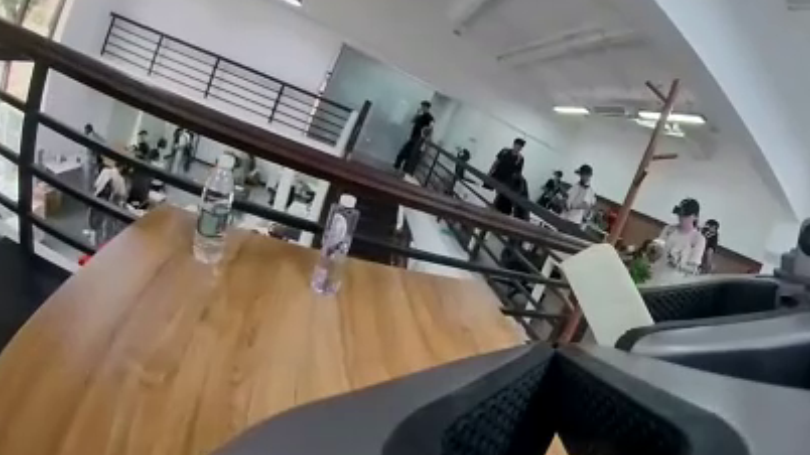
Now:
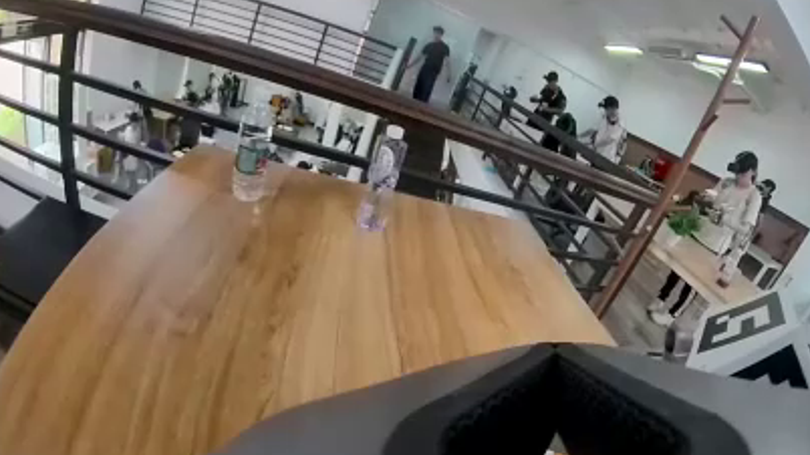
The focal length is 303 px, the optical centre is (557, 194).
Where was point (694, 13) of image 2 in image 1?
[634, 73]
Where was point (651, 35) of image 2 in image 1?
[596, 95]
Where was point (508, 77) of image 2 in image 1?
[462, 139]
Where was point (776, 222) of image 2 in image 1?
[725, 259]
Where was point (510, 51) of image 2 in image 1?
[463, 113]
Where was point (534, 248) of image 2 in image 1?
[487, 308]
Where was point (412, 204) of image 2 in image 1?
[364, 269]
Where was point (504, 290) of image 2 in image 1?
[456, 348]
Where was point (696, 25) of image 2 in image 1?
[636, 84]
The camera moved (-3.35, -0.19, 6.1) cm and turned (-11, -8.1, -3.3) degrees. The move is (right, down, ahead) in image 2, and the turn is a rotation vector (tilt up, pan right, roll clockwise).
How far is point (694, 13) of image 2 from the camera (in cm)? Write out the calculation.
Same point in image 1: (634, 73)
Lens distortion: too large to triangulate
Depth: about 361.0 cm
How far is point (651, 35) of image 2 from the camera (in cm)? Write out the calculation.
Same point in image 1: (596, 95)
Lens distortion: too large to triangulate
Depth: about 455.3 cm
